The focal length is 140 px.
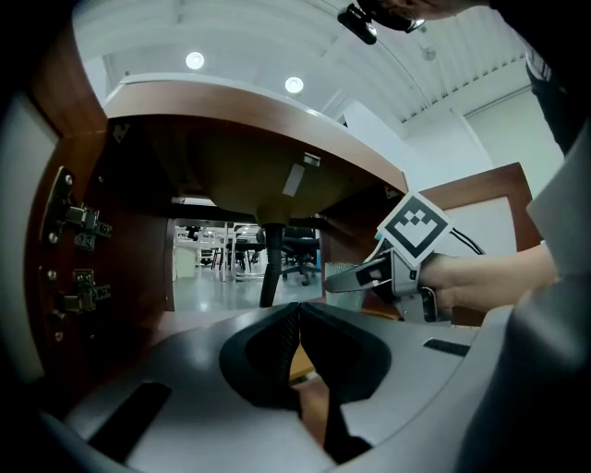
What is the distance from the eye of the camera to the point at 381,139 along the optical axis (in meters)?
2.35

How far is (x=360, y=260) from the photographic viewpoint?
449 millimetres

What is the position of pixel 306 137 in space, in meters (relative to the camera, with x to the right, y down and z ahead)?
(0.013, -0.127, 0.157)

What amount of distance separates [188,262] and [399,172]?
80.32 inches

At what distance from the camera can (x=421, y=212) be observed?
12.0 cm

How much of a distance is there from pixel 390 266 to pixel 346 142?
196 millimetres

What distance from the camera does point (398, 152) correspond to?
6.832ft

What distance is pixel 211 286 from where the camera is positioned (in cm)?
108.3

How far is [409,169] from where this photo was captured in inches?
76.67

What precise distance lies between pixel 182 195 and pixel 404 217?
1.846 ft

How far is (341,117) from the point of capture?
3457 mm

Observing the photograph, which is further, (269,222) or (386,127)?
(386,127)

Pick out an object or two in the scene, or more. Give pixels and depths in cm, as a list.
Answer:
- dark drain pipe (271, 262): 30.1 cm

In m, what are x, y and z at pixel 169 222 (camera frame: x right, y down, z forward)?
(-0.378, -0.041, 0.333)

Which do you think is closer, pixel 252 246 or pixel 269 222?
pixel 269 222

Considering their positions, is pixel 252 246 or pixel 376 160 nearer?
pixel 376 160

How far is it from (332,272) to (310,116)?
0.25 meters

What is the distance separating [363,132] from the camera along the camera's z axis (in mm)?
2754
